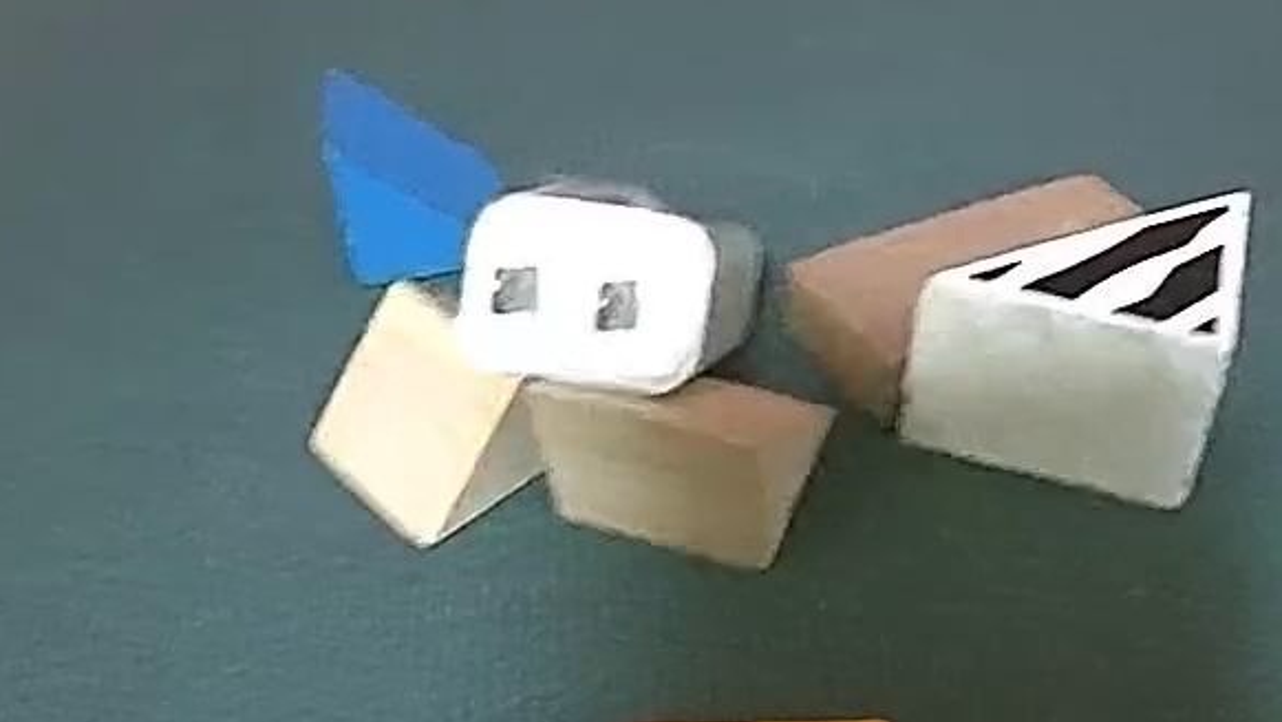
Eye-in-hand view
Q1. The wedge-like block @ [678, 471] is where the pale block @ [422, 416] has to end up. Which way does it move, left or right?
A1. right

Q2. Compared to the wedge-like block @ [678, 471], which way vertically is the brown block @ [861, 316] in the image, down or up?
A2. up

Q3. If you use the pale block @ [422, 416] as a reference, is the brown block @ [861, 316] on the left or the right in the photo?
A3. right

